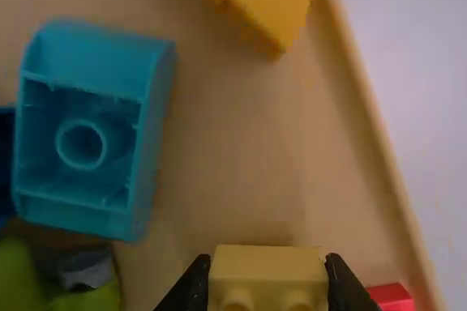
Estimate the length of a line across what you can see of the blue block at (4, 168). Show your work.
True span ~ 3.2 cm
Edge pixels: (4, 107), (4, 223)
Span in the image = 223 - 107 = 116 px
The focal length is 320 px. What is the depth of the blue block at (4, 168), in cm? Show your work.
Depth = focal length * true span / span in the image = 320 * 3.2 / 116 = 8.8 cm
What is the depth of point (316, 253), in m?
0.10
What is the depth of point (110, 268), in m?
0.11
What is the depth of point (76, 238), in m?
0.11
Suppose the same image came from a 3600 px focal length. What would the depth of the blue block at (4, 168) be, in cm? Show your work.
Depth = focal length * true span / span in the image = 3600 * 3.2 / 116 = 99.3 cm
